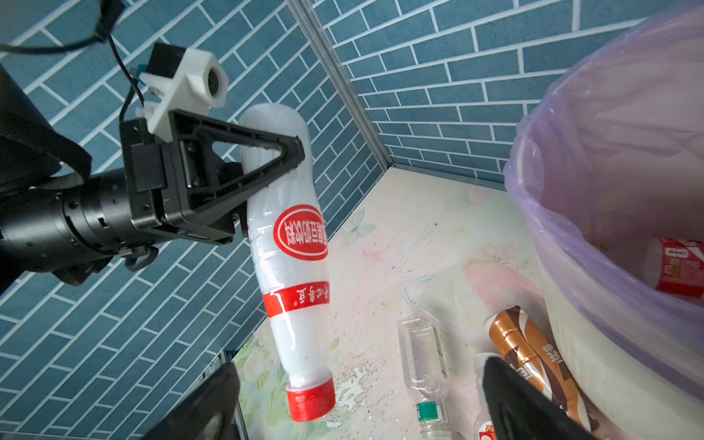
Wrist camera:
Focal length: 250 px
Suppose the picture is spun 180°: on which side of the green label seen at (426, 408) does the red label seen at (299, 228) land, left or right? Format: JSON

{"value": "right"}

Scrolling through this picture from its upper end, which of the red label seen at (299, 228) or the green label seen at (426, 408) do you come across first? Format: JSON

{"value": "the red label"}

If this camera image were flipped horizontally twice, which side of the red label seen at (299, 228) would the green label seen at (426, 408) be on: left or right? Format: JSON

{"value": "right"}

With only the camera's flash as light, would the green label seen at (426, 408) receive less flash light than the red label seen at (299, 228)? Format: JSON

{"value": "yes"}

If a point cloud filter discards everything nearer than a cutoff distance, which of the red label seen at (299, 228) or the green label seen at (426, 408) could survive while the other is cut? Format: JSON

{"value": "the green label"}

